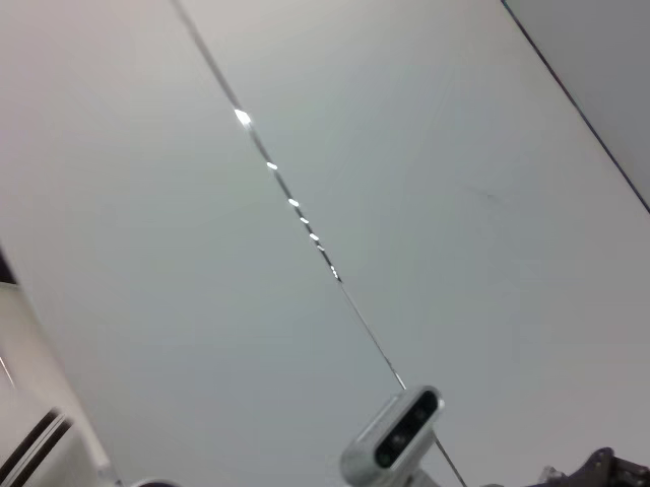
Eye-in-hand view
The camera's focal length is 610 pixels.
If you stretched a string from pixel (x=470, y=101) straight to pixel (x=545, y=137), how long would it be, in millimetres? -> 116 mm
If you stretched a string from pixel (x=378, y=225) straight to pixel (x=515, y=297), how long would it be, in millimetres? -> 211 mm
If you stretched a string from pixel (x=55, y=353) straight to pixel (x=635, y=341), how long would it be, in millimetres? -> 787 mm
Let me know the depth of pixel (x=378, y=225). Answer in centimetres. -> 86.2 cm
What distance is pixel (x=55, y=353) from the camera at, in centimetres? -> 85.7 cm
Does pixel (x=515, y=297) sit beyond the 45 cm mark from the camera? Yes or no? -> yes
